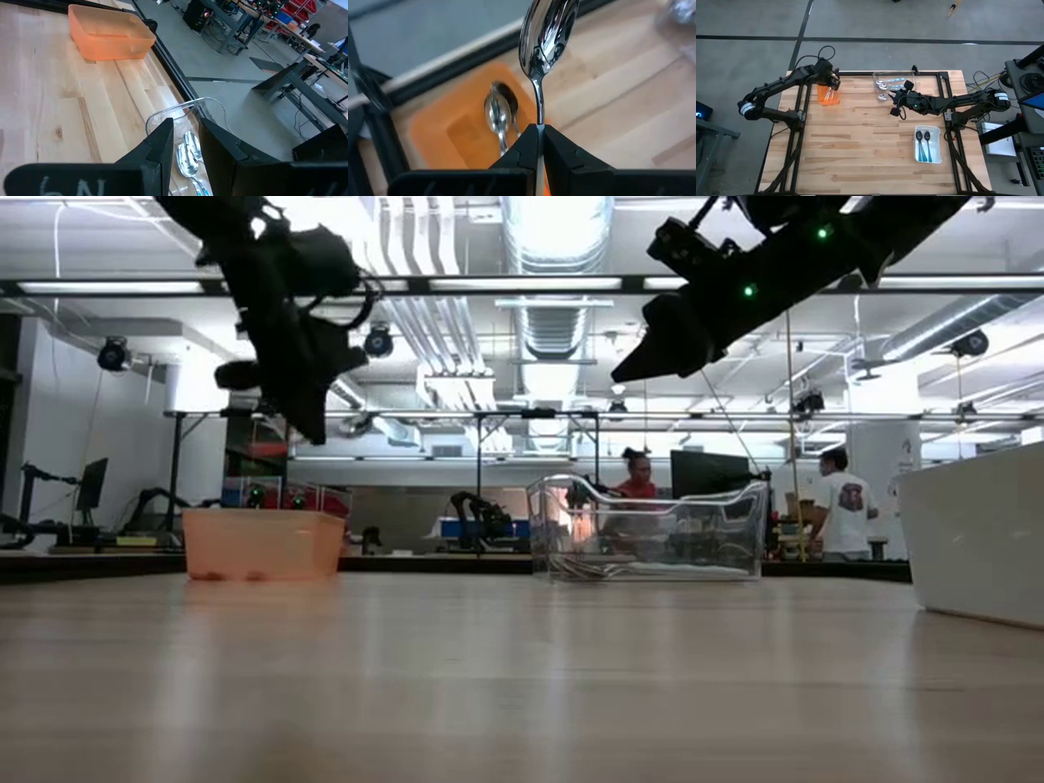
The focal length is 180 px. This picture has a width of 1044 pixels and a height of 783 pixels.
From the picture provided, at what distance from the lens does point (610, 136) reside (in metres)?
0.25

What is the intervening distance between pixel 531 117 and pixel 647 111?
16.7 centimetres

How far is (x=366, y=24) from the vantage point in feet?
3.63

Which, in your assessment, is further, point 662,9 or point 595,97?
point 662,9

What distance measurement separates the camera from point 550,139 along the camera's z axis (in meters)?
0.08

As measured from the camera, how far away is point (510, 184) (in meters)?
0.04

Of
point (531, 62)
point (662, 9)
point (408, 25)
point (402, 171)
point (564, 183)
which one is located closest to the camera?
point (564, 183)

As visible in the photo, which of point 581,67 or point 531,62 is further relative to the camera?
point 581,67

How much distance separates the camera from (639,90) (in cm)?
25.9

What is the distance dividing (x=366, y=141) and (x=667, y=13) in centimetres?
49.4

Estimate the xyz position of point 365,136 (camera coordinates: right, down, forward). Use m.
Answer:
(-0.211, 0.052, 0.242)

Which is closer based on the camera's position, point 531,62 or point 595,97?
point 531,62

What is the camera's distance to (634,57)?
10.58 inches

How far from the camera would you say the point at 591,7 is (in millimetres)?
279

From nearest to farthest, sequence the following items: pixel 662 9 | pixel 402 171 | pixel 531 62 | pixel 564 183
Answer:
1. pixel 564 183
2. pixel 531 62
3. pixel 402 171
4. pixel 662 9

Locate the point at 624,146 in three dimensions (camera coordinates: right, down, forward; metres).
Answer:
(0.141, 0.067, 0.244)

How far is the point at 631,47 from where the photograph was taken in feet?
0.89

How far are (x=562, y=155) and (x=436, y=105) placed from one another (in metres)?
0.24

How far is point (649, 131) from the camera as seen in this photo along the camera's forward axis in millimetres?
247

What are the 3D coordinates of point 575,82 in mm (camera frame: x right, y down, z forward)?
(78, -22, 264)

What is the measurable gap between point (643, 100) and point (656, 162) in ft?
0.28

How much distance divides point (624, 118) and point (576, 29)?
152mm

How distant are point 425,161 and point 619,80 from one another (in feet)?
0.99
